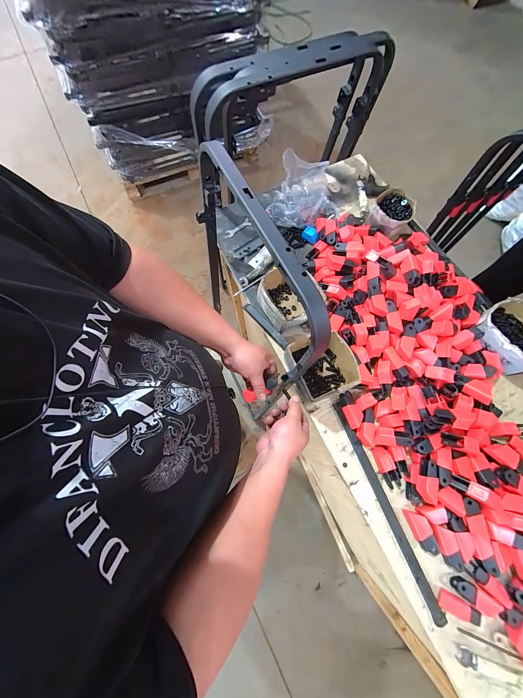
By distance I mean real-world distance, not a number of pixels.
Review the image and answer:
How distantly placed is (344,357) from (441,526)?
417mm

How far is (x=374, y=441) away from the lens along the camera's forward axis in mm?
594

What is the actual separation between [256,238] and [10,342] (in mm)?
721

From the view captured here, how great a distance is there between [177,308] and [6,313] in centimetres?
24.4

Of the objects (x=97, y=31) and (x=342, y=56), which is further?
(x=97, y=31)

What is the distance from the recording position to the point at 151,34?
1.247 metres

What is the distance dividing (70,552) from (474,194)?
41.67 inches

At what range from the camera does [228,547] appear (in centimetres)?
30.4

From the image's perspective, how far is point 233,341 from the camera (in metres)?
0.458

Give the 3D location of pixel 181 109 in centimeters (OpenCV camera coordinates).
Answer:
(-48.5, -145.3, 150.4)

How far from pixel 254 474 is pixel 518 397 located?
0.744 meters

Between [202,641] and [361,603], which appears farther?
[361,603]

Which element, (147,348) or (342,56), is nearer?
(147,348)

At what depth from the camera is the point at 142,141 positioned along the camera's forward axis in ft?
5.064

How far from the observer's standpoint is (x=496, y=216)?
1.858 m

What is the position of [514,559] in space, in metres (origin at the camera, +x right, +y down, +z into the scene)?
(0.523, 0.436, 0.513)

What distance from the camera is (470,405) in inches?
22.14

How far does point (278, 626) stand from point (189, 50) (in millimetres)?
2905

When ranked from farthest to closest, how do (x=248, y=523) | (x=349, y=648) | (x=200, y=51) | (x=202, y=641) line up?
(x=200, y=51) > (x=349, y=648) > (x=248, y=523) > (x=202, y=641)

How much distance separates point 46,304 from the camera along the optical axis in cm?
18.2

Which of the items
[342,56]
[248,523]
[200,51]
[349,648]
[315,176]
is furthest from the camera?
[200,51]

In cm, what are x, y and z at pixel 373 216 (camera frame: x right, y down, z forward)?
(33.8, -39.7, 74.5)

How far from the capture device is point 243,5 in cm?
122.6
